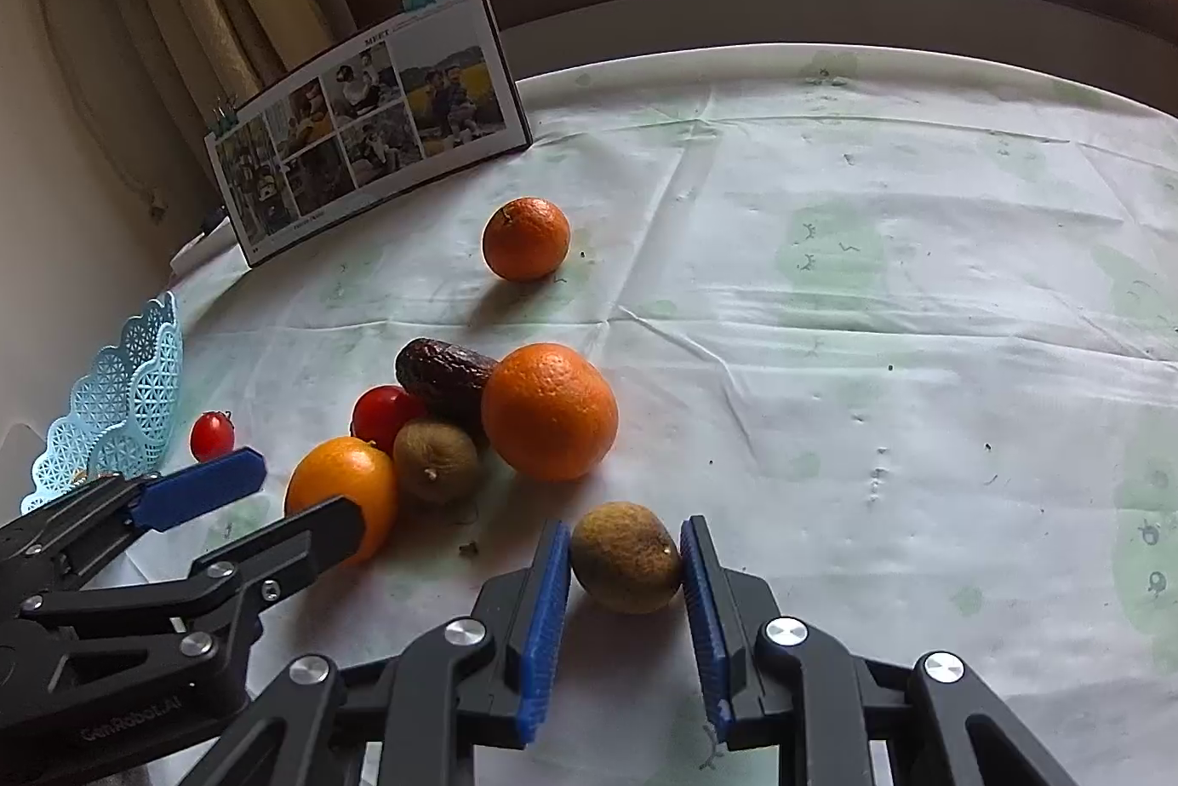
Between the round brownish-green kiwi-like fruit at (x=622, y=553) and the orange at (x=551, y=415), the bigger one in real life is the orange.
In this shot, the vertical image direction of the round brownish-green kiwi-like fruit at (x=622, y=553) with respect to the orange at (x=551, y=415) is down.
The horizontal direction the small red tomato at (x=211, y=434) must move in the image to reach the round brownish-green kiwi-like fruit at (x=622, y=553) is right.
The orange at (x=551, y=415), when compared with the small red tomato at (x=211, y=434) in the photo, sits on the right.
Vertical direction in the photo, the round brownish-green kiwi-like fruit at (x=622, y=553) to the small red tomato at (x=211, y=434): up.
